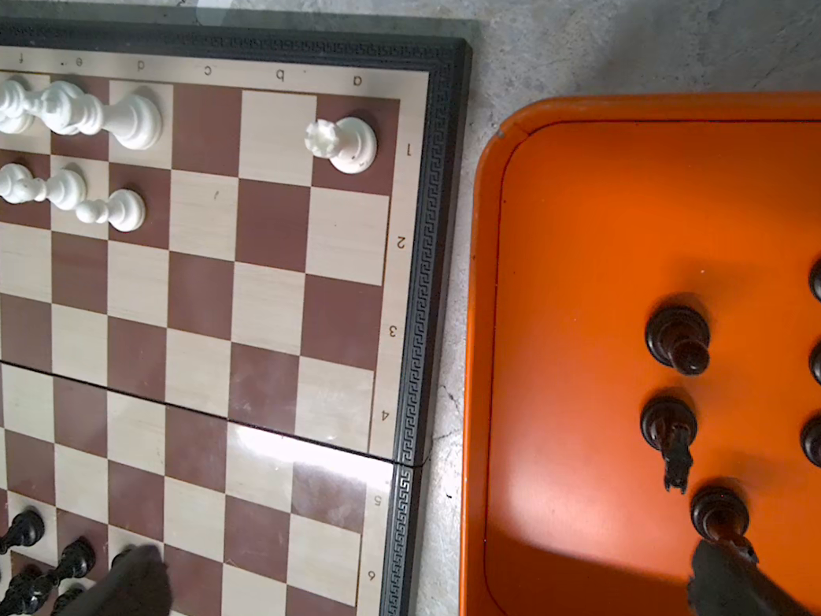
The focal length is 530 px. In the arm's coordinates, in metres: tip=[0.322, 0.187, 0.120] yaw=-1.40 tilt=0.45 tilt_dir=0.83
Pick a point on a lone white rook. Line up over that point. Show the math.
Lone white rook: pixel (342, 145)
Going straight down, the gripper lands at: (484, 430)
Error right in the picture ≈ -0.052 m
Error up in the picture ≈ 0.080 m
Picture right, in the arm's axes = (cos(yaw), sin(yaw)) = (cos(-1.40), sin(-1.40)) = (0.170, -0.985)
Picture up, in the arm's axes = (-sin(yaw), cos(yaw)) = (0.985, 0.170)
Move = error right * picture right + error up * picture up = -0.052 * (0.170, -0.985) + 0.080 * (0.985, 0.170) = (0.070, 0.065) m
Goal = tip + move = (0.322, 0.187) + (0.070, 0.065) = (0.392, 0.252) m
Distance to move = sqrt(0.070^2 + 0.065^2) = 0.096 m
Lined up to begin with (within 0.02 m)? 0.096 >= 0.02, so no
